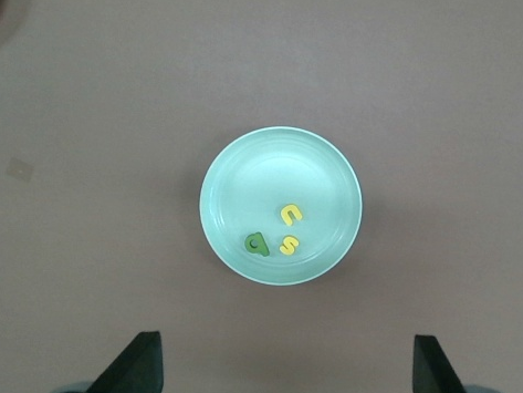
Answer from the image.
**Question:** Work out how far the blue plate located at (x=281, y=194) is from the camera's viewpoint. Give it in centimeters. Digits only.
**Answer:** 54.5

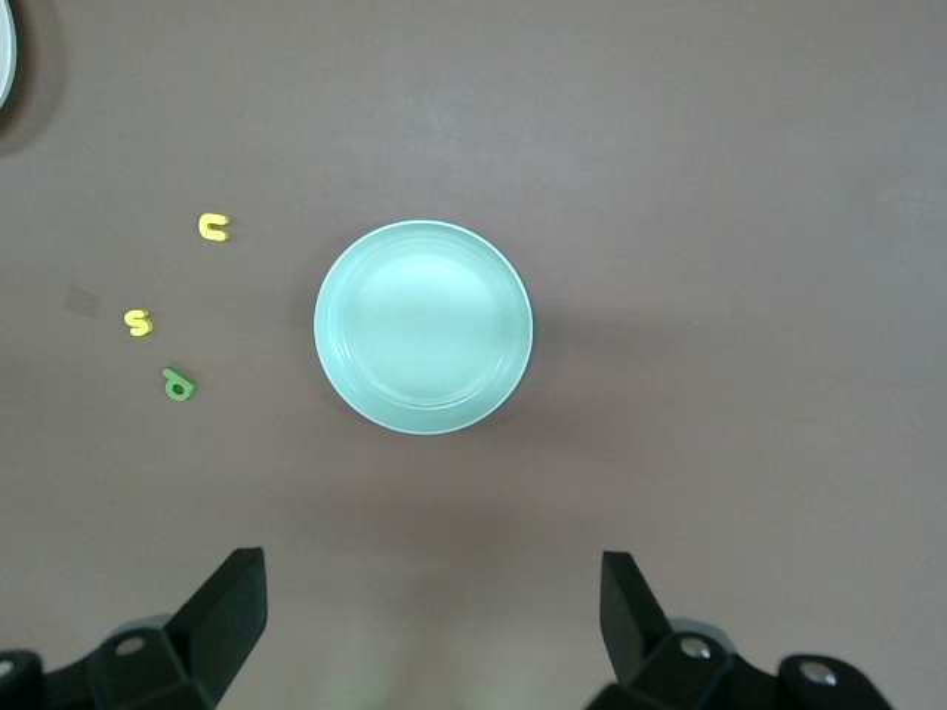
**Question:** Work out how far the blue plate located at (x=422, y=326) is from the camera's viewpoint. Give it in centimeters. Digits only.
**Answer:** 54.1

